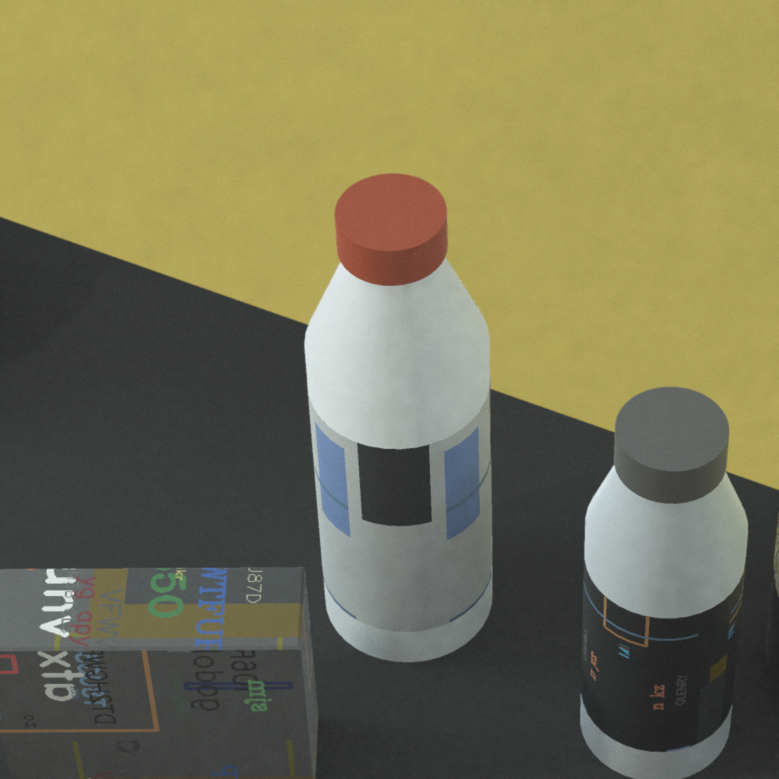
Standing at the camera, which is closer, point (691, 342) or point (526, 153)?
point (691, 342)

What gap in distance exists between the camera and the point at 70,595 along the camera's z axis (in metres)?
0.785

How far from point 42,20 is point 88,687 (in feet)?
4.950

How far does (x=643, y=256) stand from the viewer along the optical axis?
2.031 meters

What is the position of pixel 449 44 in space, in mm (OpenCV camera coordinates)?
(46, -269, 2197)

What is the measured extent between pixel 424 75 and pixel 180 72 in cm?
19.0

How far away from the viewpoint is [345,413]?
77.8cm

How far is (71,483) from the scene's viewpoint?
2.979 ft

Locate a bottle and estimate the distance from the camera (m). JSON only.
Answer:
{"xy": [400, 429], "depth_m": 0.777}

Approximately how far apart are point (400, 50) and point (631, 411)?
1474mm

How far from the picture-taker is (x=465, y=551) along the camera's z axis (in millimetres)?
827

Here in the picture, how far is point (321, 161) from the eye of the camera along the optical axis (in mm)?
2111

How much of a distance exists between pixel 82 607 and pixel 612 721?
0.156m

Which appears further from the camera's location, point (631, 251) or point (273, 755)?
point (631, 251)

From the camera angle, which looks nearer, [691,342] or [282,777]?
[282,777]

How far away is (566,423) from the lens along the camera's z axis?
3.013ft

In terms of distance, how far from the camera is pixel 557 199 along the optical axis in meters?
2.075

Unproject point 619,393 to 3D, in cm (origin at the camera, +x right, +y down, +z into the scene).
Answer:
(15.9, 0.2, 194.2)
